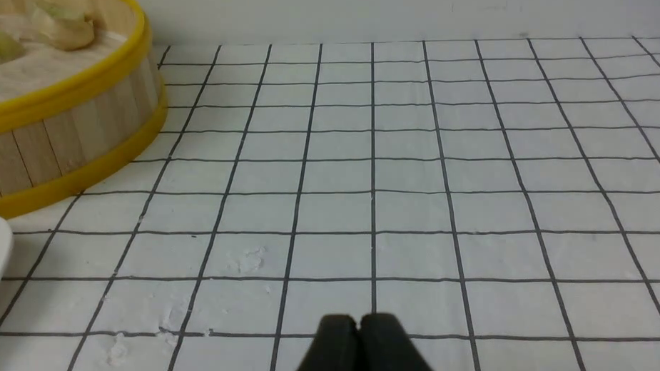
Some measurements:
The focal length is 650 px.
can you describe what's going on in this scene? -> a mostly empty white surface with a grid of dark lines stretches away from the camera. at the upper left there's part of a round wooden container with yellow rims and something pale inside, and a bit of a white object shows at the left edge. the dark tips of a gripper poke in at the bottom.
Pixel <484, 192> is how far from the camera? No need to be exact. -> About 0.41 m.
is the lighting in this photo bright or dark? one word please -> bright
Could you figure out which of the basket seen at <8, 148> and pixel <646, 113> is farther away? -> Pixel <646, 113>.
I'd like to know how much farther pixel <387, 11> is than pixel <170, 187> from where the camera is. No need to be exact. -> About 0.17 m.
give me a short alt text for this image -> gripper over a white grid-lined surface beside a yellow-rimmed wooden container
